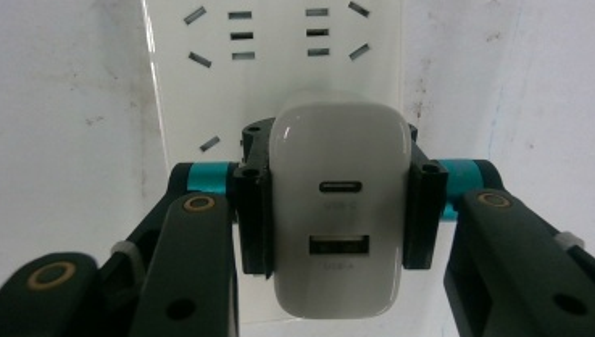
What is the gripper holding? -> The gripper is holding a white USB charger between its jaws.
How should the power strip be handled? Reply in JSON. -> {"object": "power strip", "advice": "Keep liquids and metal parts away from the socket slots, and hold it by its casing."}
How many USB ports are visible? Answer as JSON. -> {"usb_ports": 2}
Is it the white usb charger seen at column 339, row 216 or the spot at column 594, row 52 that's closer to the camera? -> The white usb charger seen at column 339, row 216 is the nearer one.
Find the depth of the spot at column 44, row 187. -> About 0.148 meters from the camera.
